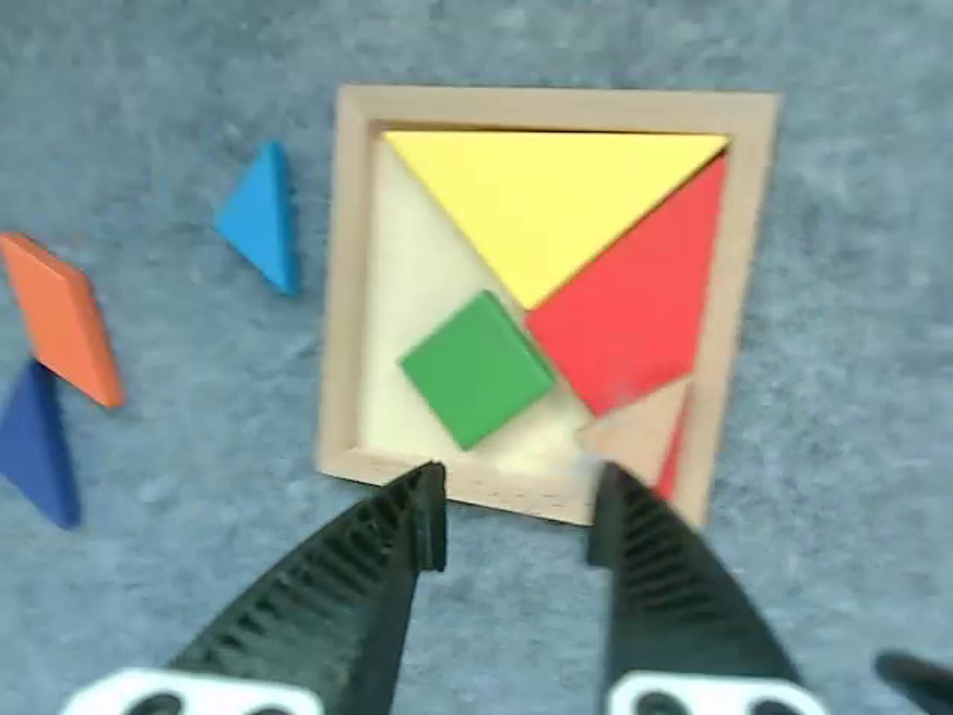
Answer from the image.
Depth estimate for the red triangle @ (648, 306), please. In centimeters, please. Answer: around 18.3 centimeters
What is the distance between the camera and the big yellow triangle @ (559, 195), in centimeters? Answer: around 18.4 centimeters
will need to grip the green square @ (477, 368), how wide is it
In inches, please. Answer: around 1.5 inches
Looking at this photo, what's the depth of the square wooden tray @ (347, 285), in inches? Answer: around 8.2 inches
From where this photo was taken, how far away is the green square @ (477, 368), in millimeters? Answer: around 197 millimeters
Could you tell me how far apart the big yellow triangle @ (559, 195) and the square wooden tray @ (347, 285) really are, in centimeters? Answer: around 7.1 centimeters
